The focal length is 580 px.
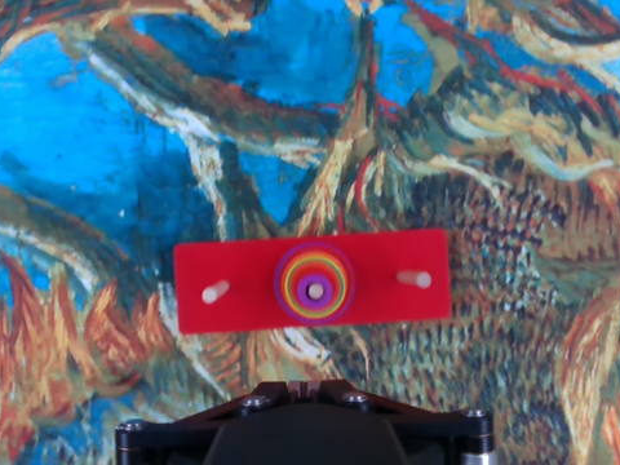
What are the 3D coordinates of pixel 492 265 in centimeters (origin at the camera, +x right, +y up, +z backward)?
(12.4, -2.2, -39.5)

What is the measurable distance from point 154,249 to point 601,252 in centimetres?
30.1

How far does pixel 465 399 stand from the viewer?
39.4cm

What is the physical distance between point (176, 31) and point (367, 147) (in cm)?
14.8

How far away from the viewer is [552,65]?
1.300 ft

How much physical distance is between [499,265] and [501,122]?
9.7 centimetres

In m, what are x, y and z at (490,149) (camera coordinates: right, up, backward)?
(0.121, 0.056, -0.395)

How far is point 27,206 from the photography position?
384 millimetres

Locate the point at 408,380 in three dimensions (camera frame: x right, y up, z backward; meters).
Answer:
(0.067, -0.100, -0.392)

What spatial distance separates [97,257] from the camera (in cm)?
38.6

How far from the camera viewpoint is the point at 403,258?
38.4 cm

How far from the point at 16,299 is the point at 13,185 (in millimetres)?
75

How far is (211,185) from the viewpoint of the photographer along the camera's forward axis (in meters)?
0.389

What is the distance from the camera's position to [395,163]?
393 millimetres

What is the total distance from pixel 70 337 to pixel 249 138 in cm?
17.7

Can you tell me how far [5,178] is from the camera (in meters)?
0.383

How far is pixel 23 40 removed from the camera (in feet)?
1.260

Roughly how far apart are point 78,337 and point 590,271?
0.346m
